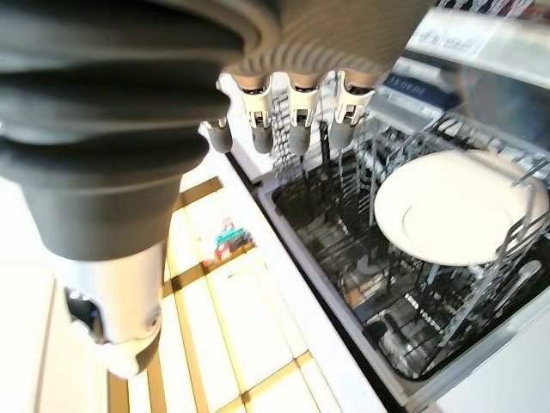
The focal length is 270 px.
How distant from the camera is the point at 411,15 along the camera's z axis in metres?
0.067

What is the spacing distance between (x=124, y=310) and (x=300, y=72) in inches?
3.33

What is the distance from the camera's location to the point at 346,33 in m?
0.067

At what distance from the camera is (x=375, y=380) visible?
11.96 inches

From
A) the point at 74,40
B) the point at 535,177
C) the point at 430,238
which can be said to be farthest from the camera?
the point at 430,238

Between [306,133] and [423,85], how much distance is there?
8.33 inches

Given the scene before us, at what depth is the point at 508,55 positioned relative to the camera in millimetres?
166

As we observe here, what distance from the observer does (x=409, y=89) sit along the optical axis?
0.302m

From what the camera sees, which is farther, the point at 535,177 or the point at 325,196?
the point at 325,196

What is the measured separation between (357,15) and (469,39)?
7.37 inches

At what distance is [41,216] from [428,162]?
272 millimetres

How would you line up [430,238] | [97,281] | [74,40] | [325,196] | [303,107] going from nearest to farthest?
[74,40] → [97,281] → [303,107] → [430,238] → [325,196]

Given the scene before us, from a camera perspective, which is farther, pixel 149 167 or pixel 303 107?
pixel 303 107

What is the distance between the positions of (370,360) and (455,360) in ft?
0.310

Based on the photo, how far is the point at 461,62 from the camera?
194 mm

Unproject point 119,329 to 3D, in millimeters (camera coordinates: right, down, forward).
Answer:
(-38, 29, 72)

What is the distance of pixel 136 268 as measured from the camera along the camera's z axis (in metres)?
0.065

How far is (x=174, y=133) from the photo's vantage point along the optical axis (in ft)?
0.190

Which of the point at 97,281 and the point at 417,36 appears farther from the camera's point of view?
the point at 417,36

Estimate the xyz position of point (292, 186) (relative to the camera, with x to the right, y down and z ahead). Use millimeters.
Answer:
(74, -84, 669)

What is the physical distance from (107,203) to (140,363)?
58mm

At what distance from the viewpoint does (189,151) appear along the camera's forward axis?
0.060m

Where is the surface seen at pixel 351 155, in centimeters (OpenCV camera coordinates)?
(20.4, -14.9, 62.0)
